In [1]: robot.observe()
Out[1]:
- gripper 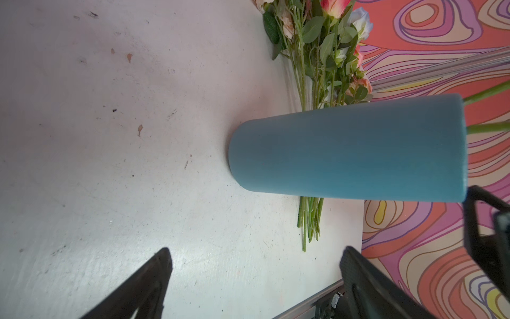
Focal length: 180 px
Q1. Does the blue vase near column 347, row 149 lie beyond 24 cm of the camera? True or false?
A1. False.

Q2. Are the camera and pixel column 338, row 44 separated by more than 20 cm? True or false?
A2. True.

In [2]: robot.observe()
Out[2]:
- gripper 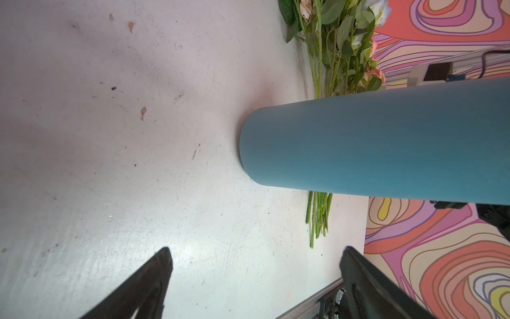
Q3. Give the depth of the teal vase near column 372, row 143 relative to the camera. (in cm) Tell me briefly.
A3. Looks like 12.6 cm.

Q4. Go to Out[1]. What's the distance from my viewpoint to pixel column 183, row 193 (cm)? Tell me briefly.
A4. Around 20.2 cm.

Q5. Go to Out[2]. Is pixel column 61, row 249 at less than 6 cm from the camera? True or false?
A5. False.

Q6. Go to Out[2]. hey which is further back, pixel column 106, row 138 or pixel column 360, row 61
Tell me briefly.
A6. Pixel column 360, row 61 sits farther back.

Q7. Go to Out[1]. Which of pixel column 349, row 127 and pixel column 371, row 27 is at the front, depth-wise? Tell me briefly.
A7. The nearer one is pixel column 349, row 127.

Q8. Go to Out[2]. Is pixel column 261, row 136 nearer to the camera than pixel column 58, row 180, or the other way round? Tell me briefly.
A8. Closer: pixel column 58, row 180

